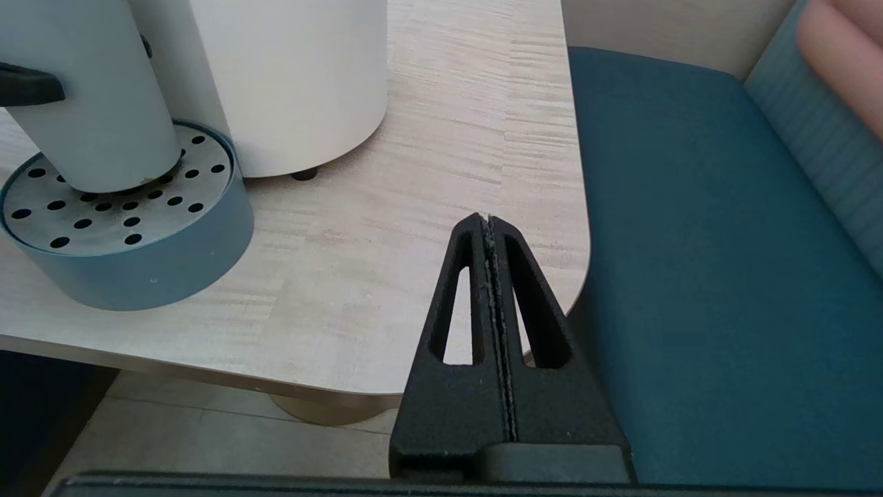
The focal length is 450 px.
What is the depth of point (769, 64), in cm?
104.8
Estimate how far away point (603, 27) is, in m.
1.187
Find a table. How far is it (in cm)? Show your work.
Location: (442, 159)
Edge pixels: (71, 358), (573, 107)
Size in the image = sqrt((573 - 71)**2 + (358 - 107)**2) = 561 px
Physical size ~ 42.0 cm
Depth = focal length * physical size / size in the image = 450 * 42.0 / 561 = 33.7 cm
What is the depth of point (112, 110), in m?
0.211
